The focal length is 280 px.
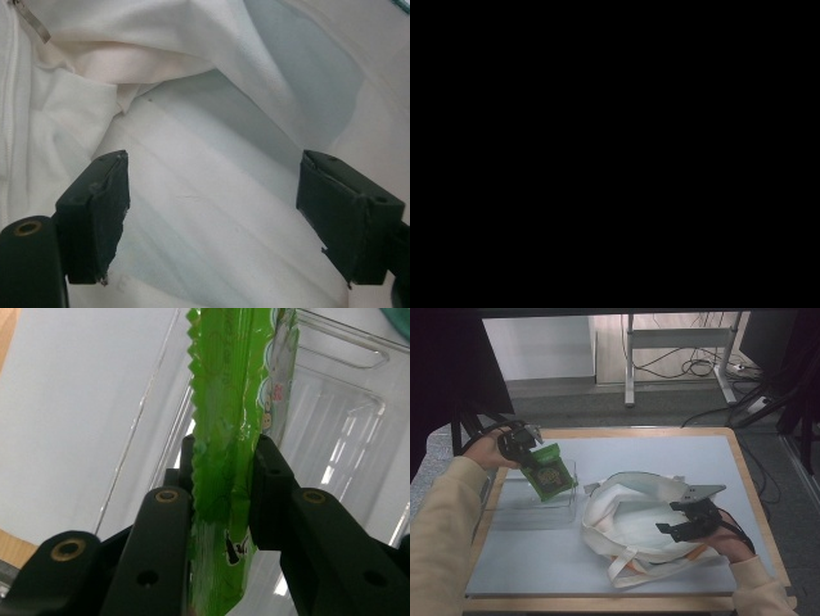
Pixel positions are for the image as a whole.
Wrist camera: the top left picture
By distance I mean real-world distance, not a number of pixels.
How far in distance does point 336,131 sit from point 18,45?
8.37 inches

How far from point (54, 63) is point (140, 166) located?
110mm

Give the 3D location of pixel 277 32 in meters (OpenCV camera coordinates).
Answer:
(0.048, -0.081, 0.188)

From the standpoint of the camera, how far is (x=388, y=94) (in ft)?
0.438

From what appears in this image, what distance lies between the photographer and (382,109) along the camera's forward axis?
142 millimetres

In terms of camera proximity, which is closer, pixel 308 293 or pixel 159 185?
pixel 308 293

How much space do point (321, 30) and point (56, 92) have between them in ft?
0.573

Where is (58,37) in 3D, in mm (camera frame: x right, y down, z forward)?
(-113, -90, 208)

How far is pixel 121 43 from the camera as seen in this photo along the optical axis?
20.2cm

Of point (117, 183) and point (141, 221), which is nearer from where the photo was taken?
point (117, 183)

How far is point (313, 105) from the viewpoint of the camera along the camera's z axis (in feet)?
0.636

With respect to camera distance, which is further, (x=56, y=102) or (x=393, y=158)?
(x=56, y=102)

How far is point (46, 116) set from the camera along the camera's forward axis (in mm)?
181

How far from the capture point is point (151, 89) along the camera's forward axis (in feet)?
0.832

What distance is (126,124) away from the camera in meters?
0.234

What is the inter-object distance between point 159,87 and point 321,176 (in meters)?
0.196

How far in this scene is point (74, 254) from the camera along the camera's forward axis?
0.068 m
